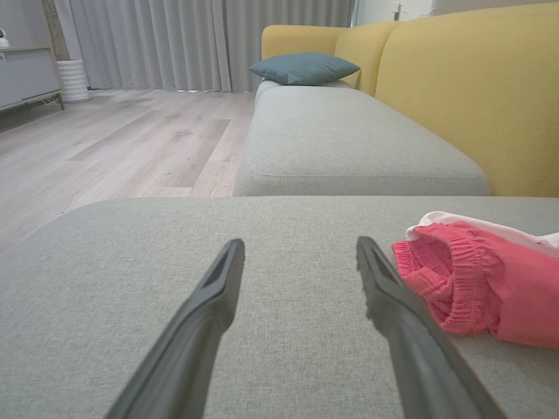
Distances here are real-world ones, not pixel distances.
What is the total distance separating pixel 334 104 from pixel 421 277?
927mm

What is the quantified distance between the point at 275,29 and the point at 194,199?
2.591 meters

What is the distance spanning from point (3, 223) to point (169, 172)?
2.077ft

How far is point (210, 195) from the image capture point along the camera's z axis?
1203 millimetres

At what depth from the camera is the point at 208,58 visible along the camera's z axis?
3.367m

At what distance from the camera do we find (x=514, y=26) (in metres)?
0.599

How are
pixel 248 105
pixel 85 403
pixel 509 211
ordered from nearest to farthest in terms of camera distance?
pixel 85 403 → pixel 509 211 → pixel 248 105

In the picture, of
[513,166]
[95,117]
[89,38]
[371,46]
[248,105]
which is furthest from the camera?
[89,38]

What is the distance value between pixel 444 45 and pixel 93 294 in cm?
107.8

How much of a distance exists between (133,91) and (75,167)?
2.442m

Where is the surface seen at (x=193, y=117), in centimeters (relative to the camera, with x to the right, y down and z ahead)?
(-69.3, -74.9, 238.6)

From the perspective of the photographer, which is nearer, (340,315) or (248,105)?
(340,315)

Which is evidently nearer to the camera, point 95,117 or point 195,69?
point 95,117

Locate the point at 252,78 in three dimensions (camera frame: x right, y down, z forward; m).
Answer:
(-0.316, -1.559, 3.471)

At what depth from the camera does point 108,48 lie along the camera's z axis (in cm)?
332.5

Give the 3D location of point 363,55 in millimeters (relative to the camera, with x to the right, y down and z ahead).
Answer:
(483, -891, 1635)

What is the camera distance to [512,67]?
1.912 ft

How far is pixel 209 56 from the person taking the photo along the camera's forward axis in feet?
11.006

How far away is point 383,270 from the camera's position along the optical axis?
0.283 feet

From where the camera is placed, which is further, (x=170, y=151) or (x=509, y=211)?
(x=170, y=151)

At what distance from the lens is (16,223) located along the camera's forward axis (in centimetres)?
102.6

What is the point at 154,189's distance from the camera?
1257mm

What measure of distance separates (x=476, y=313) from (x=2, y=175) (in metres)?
1.889
